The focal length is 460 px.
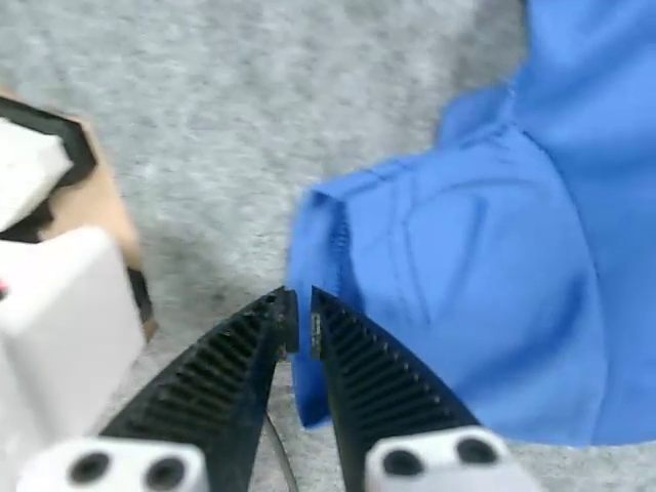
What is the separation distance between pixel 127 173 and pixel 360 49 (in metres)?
0.081

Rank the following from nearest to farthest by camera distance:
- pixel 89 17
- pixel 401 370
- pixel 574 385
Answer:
pixel 401 370 < pixel 89 17 < pixel 574 385

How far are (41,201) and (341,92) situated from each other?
10.5 centimetres

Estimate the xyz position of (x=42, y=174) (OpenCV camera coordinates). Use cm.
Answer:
(-7.9, -1.8, 13.2)

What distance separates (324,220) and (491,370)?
7.5 centimetres

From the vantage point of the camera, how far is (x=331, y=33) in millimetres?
123

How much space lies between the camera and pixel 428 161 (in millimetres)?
132

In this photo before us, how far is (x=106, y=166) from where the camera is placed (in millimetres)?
147

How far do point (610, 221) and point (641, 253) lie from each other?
0.015 m

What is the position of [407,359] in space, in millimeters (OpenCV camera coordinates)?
(19, 26, 102)

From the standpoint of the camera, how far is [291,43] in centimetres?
12.5

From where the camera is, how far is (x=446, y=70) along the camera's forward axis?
0.410 ft

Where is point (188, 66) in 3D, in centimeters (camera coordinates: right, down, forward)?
(-3.7, -4.9, 13.0)

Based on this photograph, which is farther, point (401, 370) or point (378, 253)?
point (378, 253)

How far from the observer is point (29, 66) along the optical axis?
13.4 centimetres

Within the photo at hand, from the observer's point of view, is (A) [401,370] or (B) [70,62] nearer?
(A) [401,370]

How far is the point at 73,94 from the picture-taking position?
13.7 centimetres

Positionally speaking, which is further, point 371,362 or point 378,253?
point 378,253

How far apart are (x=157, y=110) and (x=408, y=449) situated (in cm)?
11.3

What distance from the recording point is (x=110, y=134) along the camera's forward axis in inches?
5.57

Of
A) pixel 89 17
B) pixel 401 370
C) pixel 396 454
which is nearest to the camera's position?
pixel 396 454

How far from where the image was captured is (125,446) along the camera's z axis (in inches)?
2.95

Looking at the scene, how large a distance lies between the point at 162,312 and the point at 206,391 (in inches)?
3.38
